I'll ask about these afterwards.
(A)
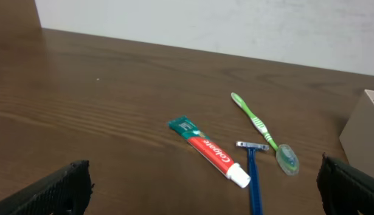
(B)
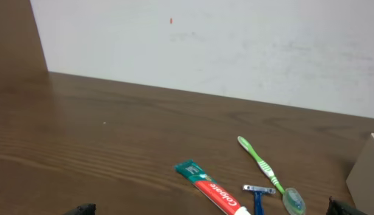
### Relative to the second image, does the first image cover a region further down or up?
down

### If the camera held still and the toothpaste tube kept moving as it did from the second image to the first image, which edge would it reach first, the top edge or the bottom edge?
the top edge

